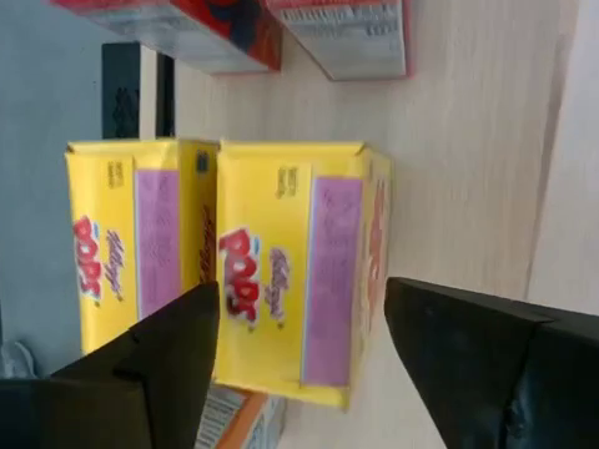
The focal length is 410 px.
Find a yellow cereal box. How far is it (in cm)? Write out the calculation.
Location: (296, 270)
Edge pixels: (297, 399), (304, 142)
Span in pixels = sqrt((304 - 297)**2 + (399 - 142)**2) = 257 px
True span ~ 6.7 cm
Distance from the camera = focal length * true span / span in pixels = 410 * 6.7 / 257 = 10.7 cm
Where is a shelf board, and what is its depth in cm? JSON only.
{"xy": [459, 149], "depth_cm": 19.8}
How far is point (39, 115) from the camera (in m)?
1.373
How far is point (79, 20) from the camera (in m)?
1.265
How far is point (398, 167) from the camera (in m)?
0.208
